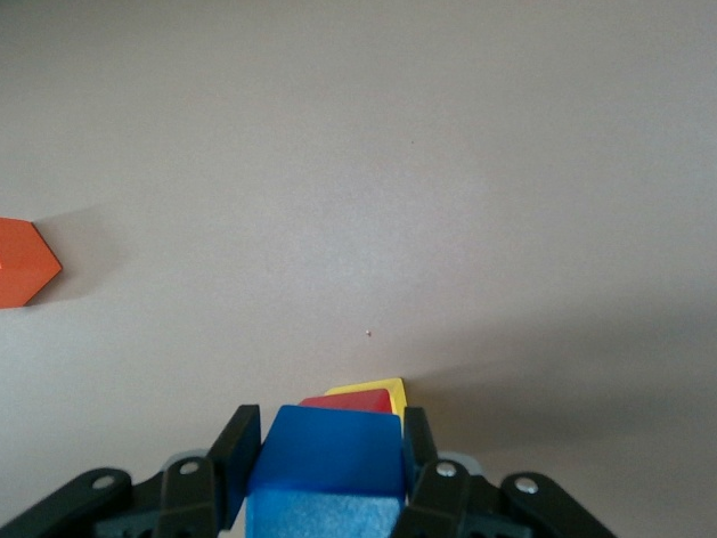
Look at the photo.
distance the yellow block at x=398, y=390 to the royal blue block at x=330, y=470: 0.140 metres
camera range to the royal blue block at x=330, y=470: 0.133 metres
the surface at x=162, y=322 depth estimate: 0.320 metres
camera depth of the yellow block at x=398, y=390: 0.269 metres
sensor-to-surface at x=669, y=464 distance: 0.249 metres
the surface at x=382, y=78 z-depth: 0.293 metres
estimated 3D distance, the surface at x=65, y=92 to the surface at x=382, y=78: 0.251 metres
